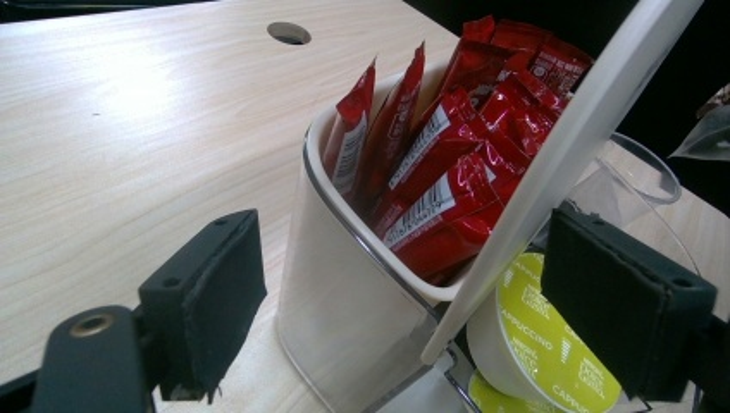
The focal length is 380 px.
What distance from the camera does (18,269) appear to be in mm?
194

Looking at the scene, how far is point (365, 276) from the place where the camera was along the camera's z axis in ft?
0.354

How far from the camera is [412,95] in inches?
4.84

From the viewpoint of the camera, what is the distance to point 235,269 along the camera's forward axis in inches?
3.14

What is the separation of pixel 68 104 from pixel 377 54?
312mm

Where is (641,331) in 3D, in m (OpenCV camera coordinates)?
(0.043, 0.019, 0.058)

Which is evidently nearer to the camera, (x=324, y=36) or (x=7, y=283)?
(x=7, y=283)

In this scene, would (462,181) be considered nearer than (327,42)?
Yes

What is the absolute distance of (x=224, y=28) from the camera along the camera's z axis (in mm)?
391

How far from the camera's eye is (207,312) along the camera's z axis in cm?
6.8

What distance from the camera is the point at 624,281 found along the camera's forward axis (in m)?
0.061

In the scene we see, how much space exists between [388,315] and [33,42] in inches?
14.68

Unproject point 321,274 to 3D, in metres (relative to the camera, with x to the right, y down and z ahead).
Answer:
(-0.015, 0.024, 0.131)

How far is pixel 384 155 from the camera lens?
0.452ft

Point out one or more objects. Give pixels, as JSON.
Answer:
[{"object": "packets", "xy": [446, 162]}]

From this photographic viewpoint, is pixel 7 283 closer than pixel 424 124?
No

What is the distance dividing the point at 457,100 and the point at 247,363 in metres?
0.167

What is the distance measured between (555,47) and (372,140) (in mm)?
110
